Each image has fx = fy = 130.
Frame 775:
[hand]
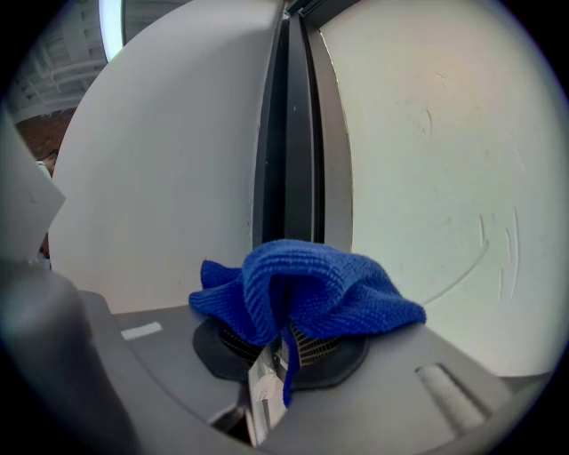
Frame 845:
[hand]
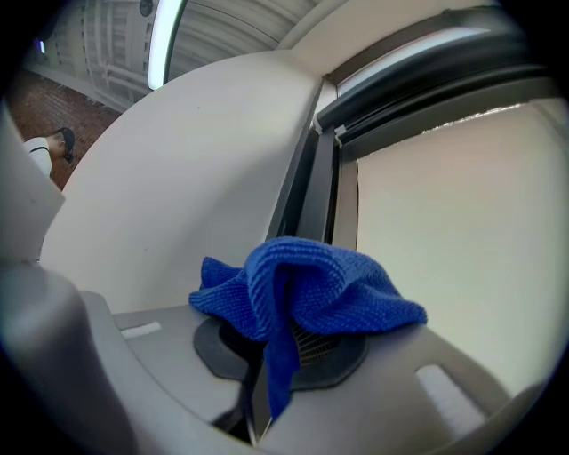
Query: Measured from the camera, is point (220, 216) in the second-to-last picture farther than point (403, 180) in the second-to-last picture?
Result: yes
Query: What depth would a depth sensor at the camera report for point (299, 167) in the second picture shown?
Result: 21.0cm
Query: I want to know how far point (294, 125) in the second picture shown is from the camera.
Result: 28.3cm
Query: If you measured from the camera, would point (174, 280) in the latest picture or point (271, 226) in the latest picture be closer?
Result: point (174, 280) in the latest picture
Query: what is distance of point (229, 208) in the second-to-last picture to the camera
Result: 16.5cm
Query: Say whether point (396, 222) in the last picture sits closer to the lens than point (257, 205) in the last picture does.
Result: yes
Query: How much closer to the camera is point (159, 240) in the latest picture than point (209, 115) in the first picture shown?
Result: 2.4cm
